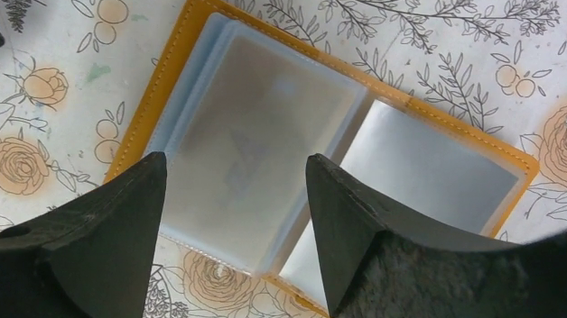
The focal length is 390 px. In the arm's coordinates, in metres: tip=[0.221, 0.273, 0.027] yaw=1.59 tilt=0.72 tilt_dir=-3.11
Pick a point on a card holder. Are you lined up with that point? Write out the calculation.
Card holder: at (256, 102)
Spot straight below the gripper: (236, 152)
Error right in the image ≈ 0.008 m
Error up in the image ≈ 0.022 m
Image right, in the arm's axes = (cos(yaw), sin(yaw)) = (cos(1.59), sin(1.59)) = (-0.019, 1.000)
Image up, in the arm's axes = (-sin(yaw), cos(yaw)) = (-1.000, -0.019)
Move = error right · image right + error up · image up = 0.008 · (-0.019, 1.000) + 0.022 · (-1.000, -0.019) = (-0.022, 0.008) m
Target = tip + move = (0.221, 0.273) + (-0.022, 0.008) = (0.199, 0.281) m
Distance to move = √((-0.022)² + 0.008²) = 0.023 m
Lined up (within 0.02 m)? 0.023 ≥ 0.02, so no
